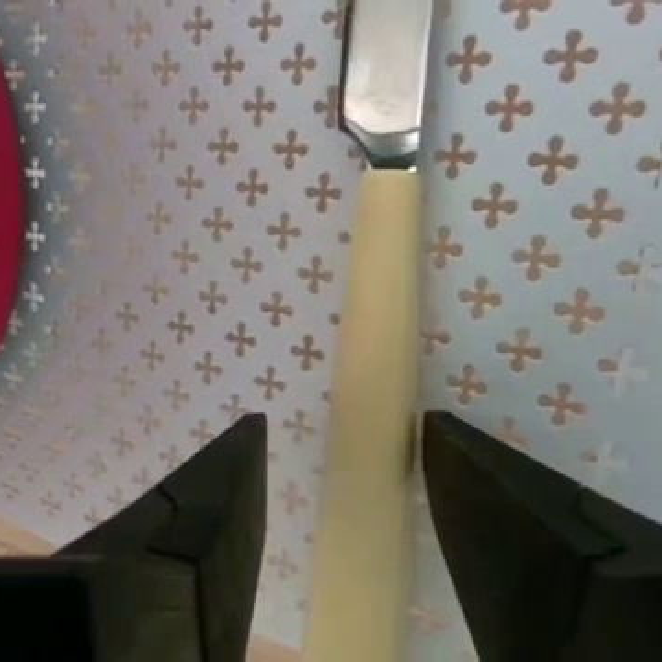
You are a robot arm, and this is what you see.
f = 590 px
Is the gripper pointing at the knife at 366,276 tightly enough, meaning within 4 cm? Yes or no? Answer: Yes.
